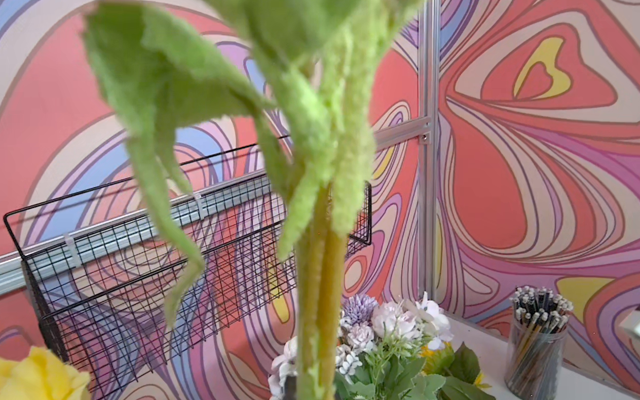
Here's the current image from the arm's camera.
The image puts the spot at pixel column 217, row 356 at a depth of 554 mm.
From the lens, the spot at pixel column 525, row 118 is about 687 mm away.
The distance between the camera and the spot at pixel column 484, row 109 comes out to 737 mm.
